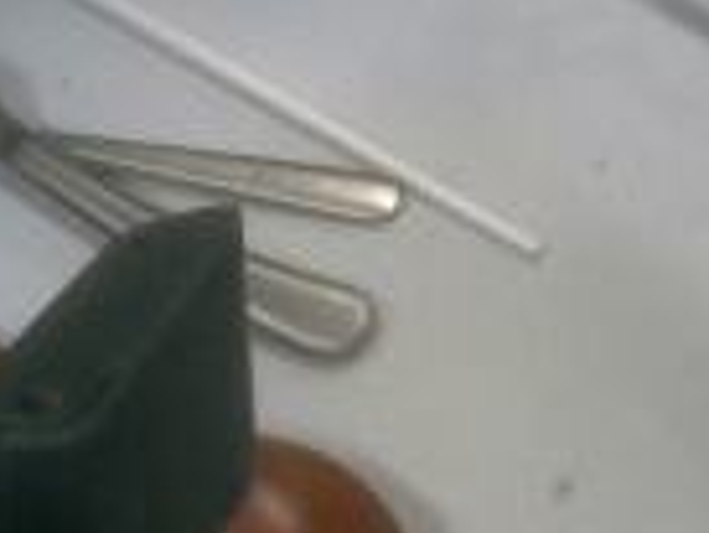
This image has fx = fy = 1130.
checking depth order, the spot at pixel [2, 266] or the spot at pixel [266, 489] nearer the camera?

spot at pixel [266, 489]

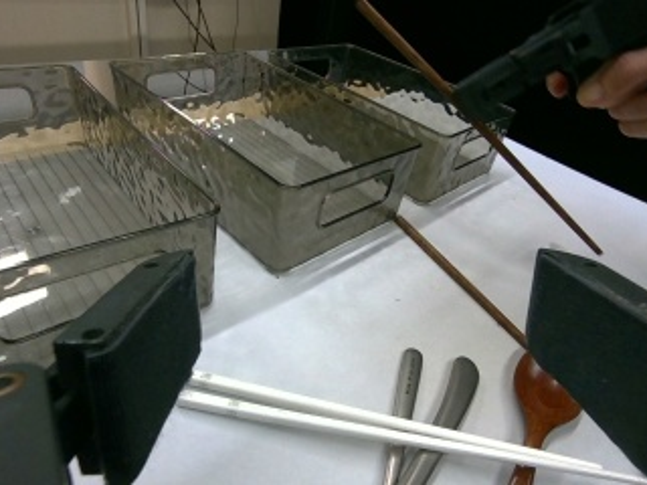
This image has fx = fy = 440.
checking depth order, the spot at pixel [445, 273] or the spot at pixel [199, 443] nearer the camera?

spot at pixel [199, 443]

